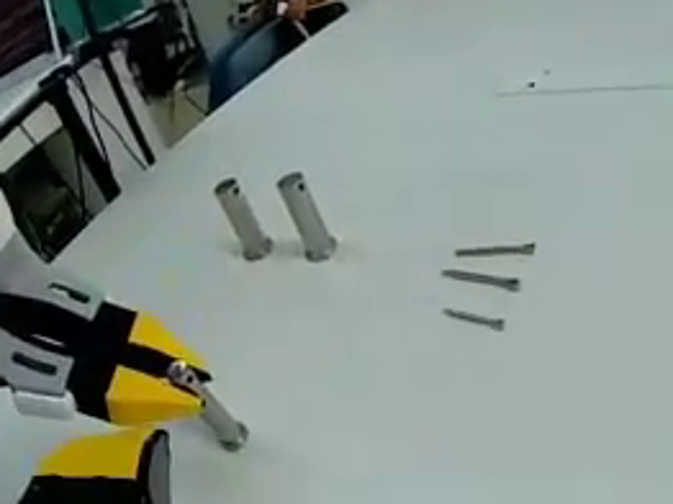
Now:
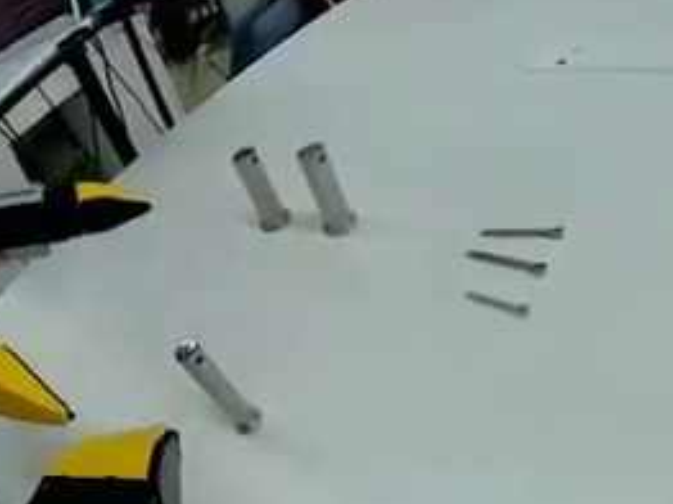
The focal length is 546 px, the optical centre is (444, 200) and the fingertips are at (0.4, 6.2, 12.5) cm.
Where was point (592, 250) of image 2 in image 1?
[567, 264]
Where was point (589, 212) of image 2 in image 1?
[564, 227]
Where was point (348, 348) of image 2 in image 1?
[332, 366]
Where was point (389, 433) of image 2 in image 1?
[374, 445]
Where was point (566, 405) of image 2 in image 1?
[546, 412]
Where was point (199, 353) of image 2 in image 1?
[189, 374]
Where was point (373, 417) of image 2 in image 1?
[359, 431]
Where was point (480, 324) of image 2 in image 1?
[460, 340]
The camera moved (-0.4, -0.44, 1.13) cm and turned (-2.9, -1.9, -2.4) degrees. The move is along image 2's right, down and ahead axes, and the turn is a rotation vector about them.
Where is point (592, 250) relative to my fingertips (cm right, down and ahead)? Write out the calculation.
Match in image 1: (567, 264)
Lens distortion: small
Corrected for the turn = (567, 264) rotated by (2.9, 1.9, 2.4) degrees = (583, 242)
Parallax in x = 583 − 592 = -9 px, too small to triangulate
Depth ≈ 31.4 cm
Right of the camera ≈ 8.7 cm
Down from the camera ≈ 2.9 cm
Offset = (right, down, depth) − fingertips = (8.7, 2.9, 31.4) − (0.4, 6.2, 12.5) = (8.3, -3.3, 18.9) cm
Between the fingers? no
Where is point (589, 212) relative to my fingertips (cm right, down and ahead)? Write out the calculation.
Match in image 1: (564, 227)
Lens distortion: small
Corrected for the turn = (564, 227) rotated by (2.9, 1.9, 2.4) degrees = (582, 205)
Parallax in x = 582 − 589 = -7 px, too small to triangulate
Depth ≈ 34.3 cm
Right of the camera ≈ 9.3 cm
Down from the camera ≈ 0.7 cm
Offset = (right, down, depth) − fingertips = (9.3, 0.7, 34.3) − (0.4, 6.2, 12.5) = (8.9, -5.5, 21.8) cm
Between the fingers? no
